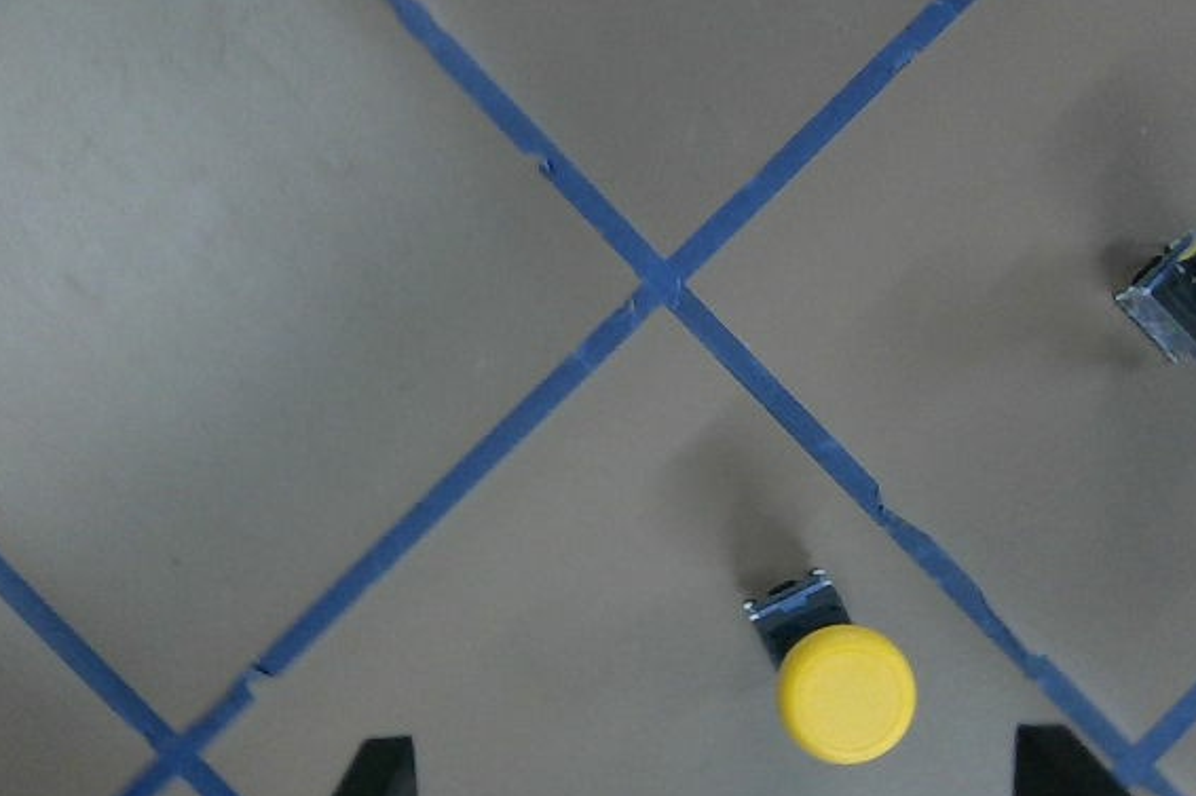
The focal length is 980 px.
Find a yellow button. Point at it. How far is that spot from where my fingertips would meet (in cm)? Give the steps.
Where the fingertips would meet: at (708, 754), depth ~ 16.0 cm
Yellow button: at (846, 680), depth ~ 27.9 cm
Forward = object depth - fingertip depth = 27.9 - 16.0 = 11.9 cm
Right of the fingertips ~ 4.8 cm
Down from the fingertips ~ 2.2 cm
Total distance = sqrt(forward**2 + right**2 + down**2) = sqrt(11.9**2 + 4.8**2 + 2.2**2) = 13.0 cm
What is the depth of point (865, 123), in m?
0.342
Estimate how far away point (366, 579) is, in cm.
34.8
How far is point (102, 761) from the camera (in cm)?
35.1
